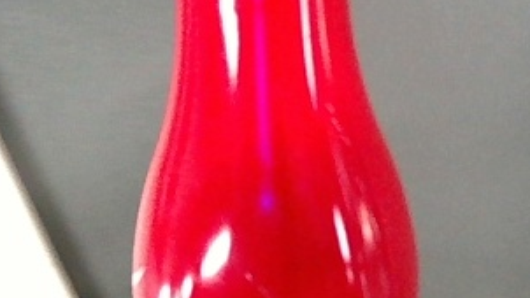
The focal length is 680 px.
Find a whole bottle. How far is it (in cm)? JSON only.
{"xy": [276, 267], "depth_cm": 9.9}
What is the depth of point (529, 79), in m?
0.320
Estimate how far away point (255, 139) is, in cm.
9.9
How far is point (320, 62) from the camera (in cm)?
10.1
